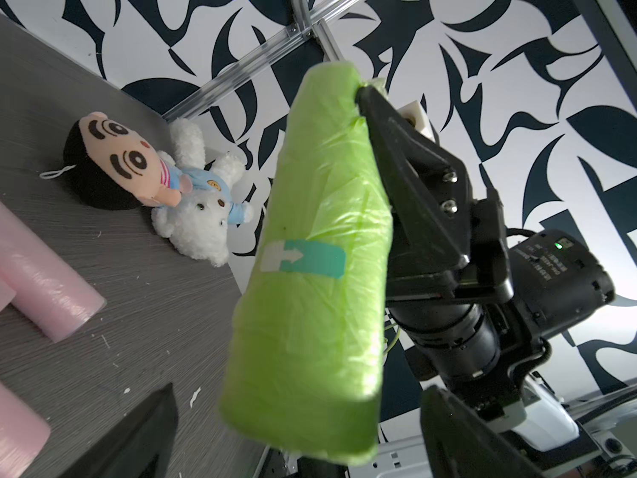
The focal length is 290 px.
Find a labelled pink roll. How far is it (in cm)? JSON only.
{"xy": [58, 300], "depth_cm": 25.2}
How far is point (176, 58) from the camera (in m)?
0.64
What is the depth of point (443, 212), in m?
0.12
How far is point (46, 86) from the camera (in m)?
0.41
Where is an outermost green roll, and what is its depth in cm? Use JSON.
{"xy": [304, 369], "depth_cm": 7.8}
